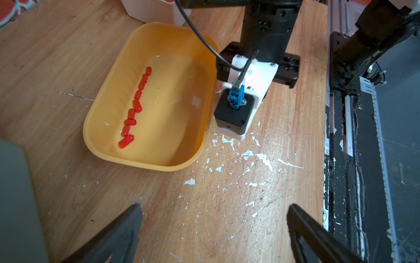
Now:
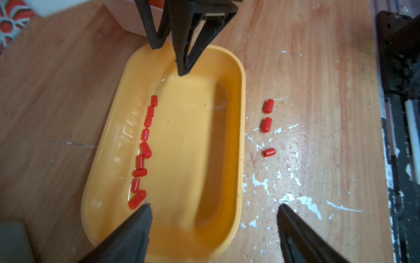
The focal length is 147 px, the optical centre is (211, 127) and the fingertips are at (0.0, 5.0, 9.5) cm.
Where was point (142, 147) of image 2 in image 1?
[135, 104]
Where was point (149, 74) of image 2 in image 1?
[147, 49]
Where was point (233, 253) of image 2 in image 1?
[200, 189]
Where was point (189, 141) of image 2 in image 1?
[174, 104]
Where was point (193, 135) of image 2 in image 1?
[178, 101]
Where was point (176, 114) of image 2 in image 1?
[166, 83]
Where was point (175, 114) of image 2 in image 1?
[165, 83]
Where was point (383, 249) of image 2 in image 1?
[315, 195]
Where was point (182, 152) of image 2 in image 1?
[167, 111]
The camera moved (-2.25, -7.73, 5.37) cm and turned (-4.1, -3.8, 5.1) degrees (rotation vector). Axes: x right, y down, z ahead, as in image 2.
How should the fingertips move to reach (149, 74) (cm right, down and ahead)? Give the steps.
In image 1: (147, 49)
Lens distortion: small, but non-square pixels can throw off triangulation
Depth ≈ 24.9 cm
Right of the camera ≈ -10.4 cm
Down from the camera ≈ -8.5 cm
From the fingertips = (right, down, depth) - fingertips = (-10.4, -8.5, 24.9) - (0.0, 5.0, 9.5) = (-10.4, -13.5, 15.4) cm
Would closing now pinch that exact spot? no
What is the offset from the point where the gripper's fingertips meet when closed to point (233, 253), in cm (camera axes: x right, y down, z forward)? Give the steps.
In image 1: (200, 189)
Lens distortion: small
Corrected for the turn = (200, 189) rotated by (4.1, 3.8, -5.1) degrees = (215, 177)
Shift in y = 177 - 253 = -76 px
Pixels from centre = 177 - 127 = 50 px
Depth = (focal length × move down - pixels from centre × move ahead) / shift = (147 × (-7.73) - 50 × 5.37) / (-76) = (-1136.31 - 268.5) / (-76) = -1404.81 / (-76) = 18.5 cm
Right of the camera ≈ 2.8 cm
Down from the camera ≈ 14.7 cm
From the fingertips = (right, down, depth) - fingertips = (2.8, 14.7, 18.5) - (0.0, 5.0, 9.5) = (2.8, 9.7, 9.0) cm
Would closing now pinch that exact spot? no
